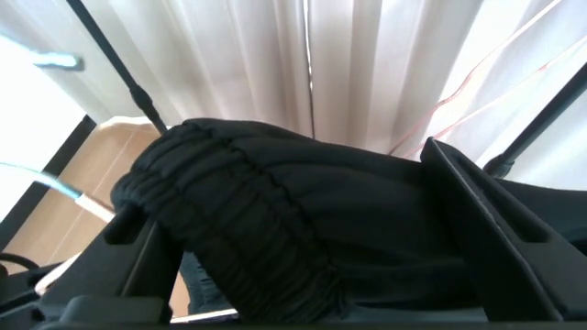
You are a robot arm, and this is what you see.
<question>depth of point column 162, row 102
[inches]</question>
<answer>approx. 51.6 in</answer>
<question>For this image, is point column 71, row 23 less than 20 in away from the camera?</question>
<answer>no</answer>
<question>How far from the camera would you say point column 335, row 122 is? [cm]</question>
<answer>approx. 112.1 cm</answer>
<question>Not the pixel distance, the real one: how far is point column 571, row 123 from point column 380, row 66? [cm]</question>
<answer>approx. 56.3 cm</answer>
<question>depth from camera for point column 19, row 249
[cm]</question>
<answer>approx. 133.9 cm</answer>
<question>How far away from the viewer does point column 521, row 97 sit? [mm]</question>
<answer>approx. 805 mm</answer>
